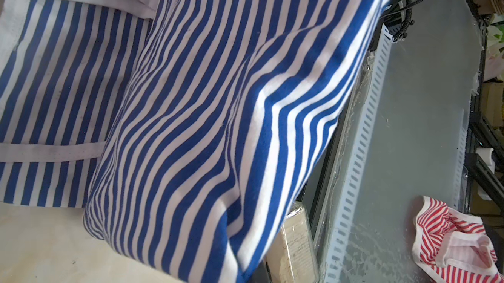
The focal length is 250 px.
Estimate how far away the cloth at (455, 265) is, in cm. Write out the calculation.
Actual size ≈ 13.0 cm
Edge pixels: (426, 272), (496, 256)
Size in the image = √((496 − 426)² + (272 − 256)²) = 72 px
Depth = focal length × actual size / size in the image = 250 × 13.0 / 72 = 45.1 cm
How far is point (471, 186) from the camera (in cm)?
63.1
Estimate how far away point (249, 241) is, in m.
0.073
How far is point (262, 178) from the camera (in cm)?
7.6
